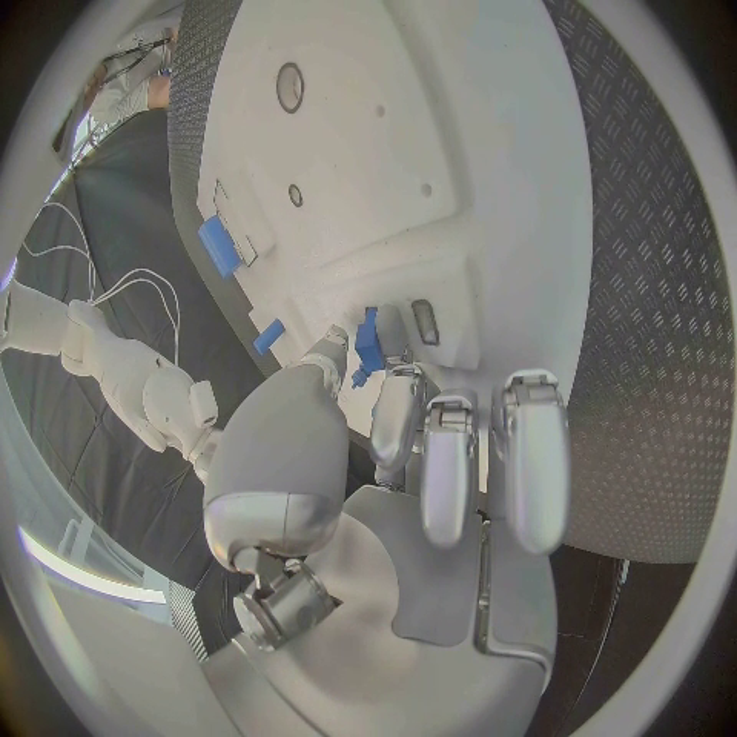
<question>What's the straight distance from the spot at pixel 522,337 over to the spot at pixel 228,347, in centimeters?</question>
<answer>About 116.8 centimeters apart.</answer>
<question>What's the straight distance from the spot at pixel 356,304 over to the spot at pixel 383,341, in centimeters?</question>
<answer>About 3.9 centimeters apart.</answer>
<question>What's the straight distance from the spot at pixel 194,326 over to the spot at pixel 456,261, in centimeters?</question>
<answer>About 118.5 centimeters apart.</answer>
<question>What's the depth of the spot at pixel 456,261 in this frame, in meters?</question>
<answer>I'd say 0.084 meters.</answer>
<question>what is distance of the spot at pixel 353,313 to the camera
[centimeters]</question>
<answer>Roughly 15.4 centimeters from the viewpoint.</answer>
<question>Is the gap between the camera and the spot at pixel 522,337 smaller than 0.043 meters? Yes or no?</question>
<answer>no</answer>
